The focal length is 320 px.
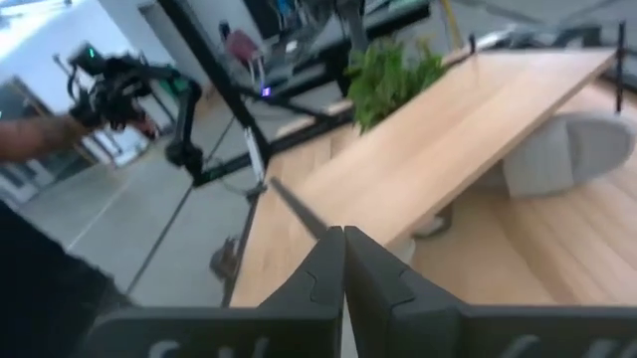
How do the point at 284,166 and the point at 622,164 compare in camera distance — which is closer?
the point at 622,164

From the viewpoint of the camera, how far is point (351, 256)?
84 millimetres

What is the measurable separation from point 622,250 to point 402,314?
437 millimetres

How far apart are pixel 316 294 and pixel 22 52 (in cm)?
626.9

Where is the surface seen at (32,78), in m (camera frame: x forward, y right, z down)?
(4.547, -4.081, -1.442)

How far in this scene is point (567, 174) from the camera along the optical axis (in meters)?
0.405

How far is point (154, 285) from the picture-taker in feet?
7.513

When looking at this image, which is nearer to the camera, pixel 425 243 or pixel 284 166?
pixel 425 243

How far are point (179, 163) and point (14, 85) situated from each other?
523.1cm

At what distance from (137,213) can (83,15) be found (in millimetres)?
3481

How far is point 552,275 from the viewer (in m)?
0.360

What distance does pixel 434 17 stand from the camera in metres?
1.080

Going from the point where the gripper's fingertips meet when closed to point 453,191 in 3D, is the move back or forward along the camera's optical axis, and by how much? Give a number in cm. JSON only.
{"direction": "forward", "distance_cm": 21.5}

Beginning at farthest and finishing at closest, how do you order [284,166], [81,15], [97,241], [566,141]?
[81,15], [97,241], [284,166], [566,141]

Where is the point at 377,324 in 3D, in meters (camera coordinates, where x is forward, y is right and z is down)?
(0.068, 0.013, 0.031)

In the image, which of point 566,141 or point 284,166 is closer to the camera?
point 566,141

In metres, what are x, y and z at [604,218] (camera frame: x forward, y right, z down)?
(0.383, 0.347, 0.048)

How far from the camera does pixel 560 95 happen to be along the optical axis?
0.358 metres

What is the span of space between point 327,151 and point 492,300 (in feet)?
1.754

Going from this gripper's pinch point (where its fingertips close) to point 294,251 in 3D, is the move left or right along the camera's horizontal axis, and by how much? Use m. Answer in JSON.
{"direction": "left", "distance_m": 0.053}

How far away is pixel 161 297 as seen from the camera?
84.24 inches

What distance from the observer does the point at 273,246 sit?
2.085 feet

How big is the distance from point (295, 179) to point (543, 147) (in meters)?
0.531

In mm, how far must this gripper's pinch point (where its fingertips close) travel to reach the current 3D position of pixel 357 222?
241

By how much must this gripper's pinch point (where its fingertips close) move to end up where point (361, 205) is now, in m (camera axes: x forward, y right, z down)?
(0.257, 0.040, 0.012)

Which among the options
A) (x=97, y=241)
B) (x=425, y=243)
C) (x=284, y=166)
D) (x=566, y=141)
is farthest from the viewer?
(x=97, y=241)

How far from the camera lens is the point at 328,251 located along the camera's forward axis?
8.3 centimetres
